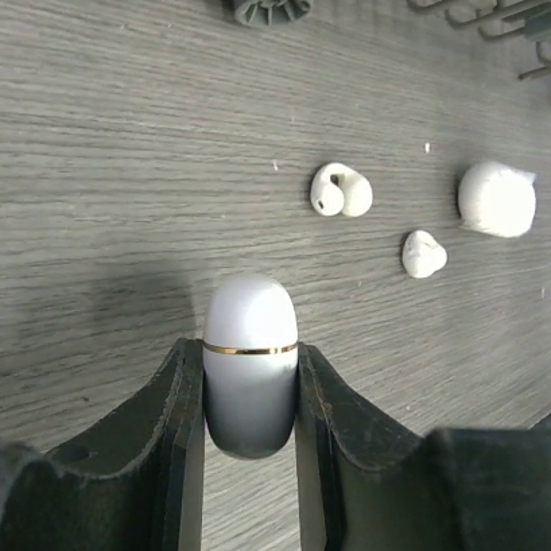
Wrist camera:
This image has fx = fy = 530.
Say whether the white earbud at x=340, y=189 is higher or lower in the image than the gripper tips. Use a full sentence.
In the image, the white earbud at x=340, y=189 appears higher than the gripper tips.
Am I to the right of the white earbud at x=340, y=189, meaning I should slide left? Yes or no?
no
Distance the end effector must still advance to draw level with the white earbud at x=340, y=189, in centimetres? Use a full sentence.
Moving straight along its axis, the tool tip reaches the level of the white earbud at x=340, y=189 after 9.0 centimetres.
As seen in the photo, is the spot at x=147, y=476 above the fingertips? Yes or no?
No.
